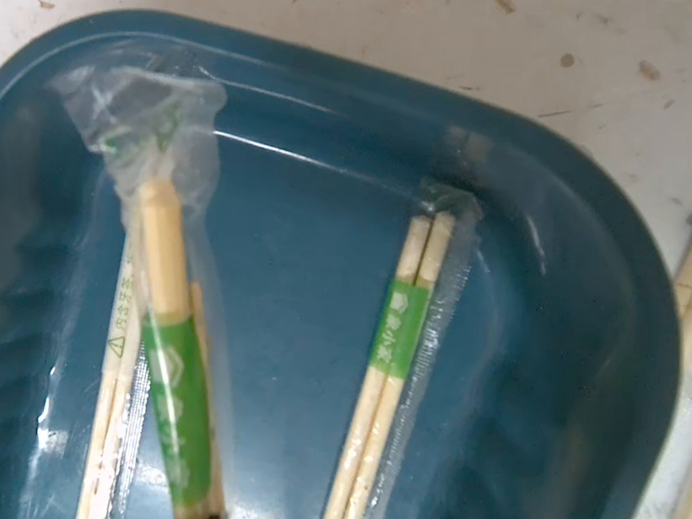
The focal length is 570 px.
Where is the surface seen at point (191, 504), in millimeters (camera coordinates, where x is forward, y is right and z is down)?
(94, -26, 39)

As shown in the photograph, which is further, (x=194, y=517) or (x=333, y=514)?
(x=333, y=514)

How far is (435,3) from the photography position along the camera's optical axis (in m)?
0.185

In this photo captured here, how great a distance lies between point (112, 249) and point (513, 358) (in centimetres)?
12.7

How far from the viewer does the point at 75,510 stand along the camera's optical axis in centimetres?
19.0

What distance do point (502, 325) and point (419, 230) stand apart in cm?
3.5

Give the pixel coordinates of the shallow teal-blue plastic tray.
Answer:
(633, 326)

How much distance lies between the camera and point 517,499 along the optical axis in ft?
0.536

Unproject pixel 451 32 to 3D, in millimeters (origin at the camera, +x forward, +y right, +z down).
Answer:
(186, 28, -64)

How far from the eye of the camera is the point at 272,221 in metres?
0.183

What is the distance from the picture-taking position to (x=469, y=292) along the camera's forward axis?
7.40 inches

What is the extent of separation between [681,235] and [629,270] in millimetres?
72

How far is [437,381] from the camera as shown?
0.190 meters

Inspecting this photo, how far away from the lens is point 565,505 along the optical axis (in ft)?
0.489

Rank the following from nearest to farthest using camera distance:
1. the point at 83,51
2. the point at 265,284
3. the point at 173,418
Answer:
1. the point at 173,418
2. the point at 83,51
3. the point at 265,284

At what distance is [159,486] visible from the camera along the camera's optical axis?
0.624 ft

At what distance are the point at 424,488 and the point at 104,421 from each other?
108mm

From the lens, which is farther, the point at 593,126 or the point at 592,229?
the point at 593,126
